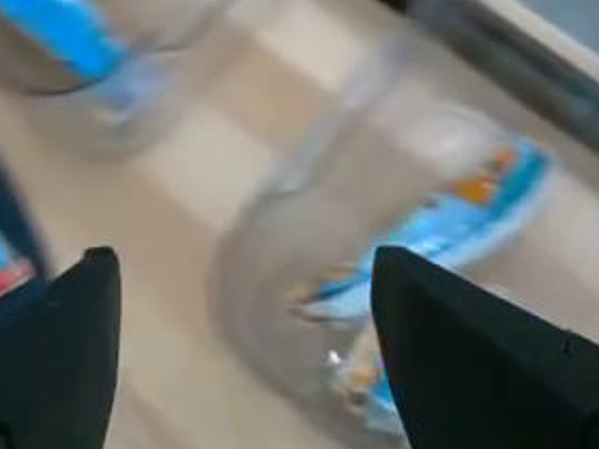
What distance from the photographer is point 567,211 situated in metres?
0.326

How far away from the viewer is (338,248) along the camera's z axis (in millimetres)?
317

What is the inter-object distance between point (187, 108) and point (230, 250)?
7.1 centimetres

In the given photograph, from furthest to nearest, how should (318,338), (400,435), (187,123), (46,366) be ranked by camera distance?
1. (187,123)
2. (318,338)
3. (400,435)
4. (46,366)

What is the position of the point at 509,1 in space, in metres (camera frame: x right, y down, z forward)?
(0.096, -0.104, 0.333)

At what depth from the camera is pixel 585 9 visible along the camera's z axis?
335 mm

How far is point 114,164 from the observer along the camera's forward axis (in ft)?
1.049

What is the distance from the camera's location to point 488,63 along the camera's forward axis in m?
0.336

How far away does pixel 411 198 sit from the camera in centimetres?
32.3

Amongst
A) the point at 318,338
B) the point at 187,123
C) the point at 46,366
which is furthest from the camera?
the point at 187,123

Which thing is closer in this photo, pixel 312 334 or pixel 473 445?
pixel 473 445

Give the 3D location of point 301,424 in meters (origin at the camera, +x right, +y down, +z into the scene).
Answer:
(-0.001, 0.082, 0.301)

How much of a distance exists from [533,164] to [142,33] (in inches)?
7.40

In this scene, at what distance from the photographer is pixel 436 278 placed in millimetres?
97

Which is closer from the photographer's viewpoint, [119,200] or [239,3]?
[119,200]

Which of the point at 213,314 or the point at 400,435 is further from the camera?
the point at 213,314

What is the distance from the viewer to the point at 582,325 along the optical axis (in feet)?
1.037

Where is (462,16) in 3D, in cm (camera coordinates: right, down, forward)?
(7.5, -9.8, 33.4)

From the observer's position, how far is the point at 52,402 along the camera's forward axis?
67 millimetres

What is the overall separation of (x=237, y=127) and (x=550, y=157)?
141 millimetres

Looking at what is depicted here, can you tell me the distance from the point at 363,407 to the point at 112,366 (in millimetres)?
202

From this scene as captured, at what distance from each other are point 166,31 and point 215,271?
0.122 metres

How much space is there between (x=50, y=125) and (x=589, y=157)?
0.247 metres
